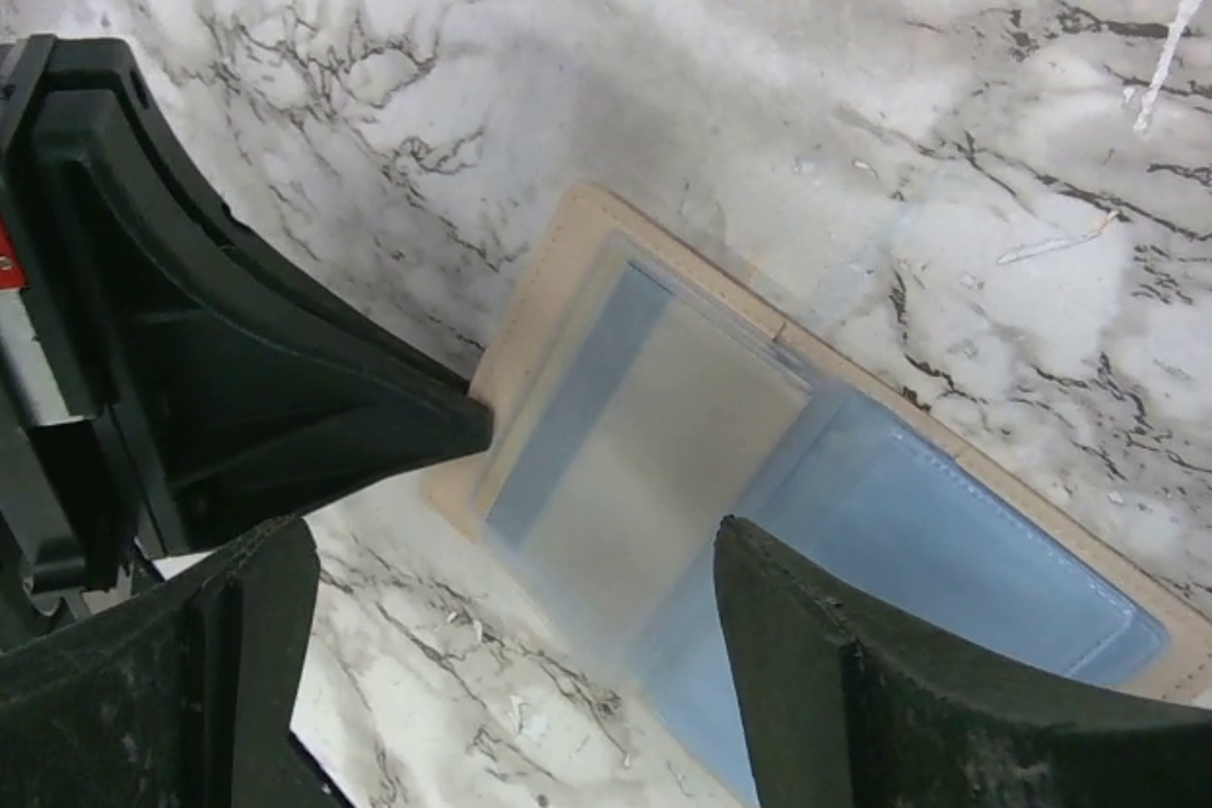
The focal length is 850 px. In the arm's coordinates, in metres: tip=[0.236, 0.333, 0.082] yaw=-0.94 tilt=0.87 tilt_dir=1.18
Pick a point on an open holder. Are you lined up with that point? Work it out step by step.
Open holder: at (956, 538)
Going straight down, the gripper lands at: (666, 464)
Offset right in the image ≈ 0.065 m
Offset up in the image ≈ -0.009 m
Image right, in the arm's axes = (cos(yaw), sin(yaw)) = (cos(-0.94), sin(-0.94)) = (0.590, -0.808)
Image up, in the arm's axes = (-sin(yaw), cos(yaw)) = (0.808, 0.590)
Move = offset right × image right + offset up × image up = 0.065 × (0.590, -0.808) + (-0.009) × (0.808, 0.590) = (0.031, -0.058) m
New position = tip + move = (0.236, 0.333) + (0.031, -0.058) = (0.267, 0.275) m
Distance to move = √(0.031² + (-0.058)²) = 0.066 m
Lined up (within 0.02 m)? 0.066 ≥ 0.02, so no
